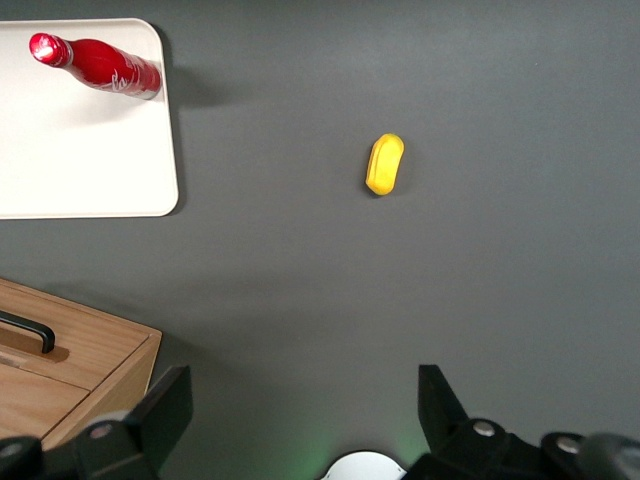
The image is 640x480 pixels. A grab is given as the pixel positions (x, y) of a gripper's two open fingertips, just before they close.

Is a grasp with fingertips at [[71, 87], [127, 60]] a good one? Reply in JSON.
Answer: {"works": false, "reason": "slips"}

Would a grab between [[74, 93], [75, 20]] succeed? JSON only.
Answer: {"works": true}

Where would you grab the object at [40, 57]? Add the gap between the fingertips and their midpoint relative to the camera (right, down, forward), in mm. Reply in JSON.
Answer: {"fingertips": [[71, 84], [81, 34]], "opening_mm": 49, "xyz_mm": [-250, -182, 384]}

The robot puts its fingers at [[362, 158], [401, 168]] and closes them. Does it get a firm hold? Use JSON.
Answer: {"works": true}

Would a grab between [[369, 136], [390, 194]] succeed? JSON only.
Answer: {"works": true}

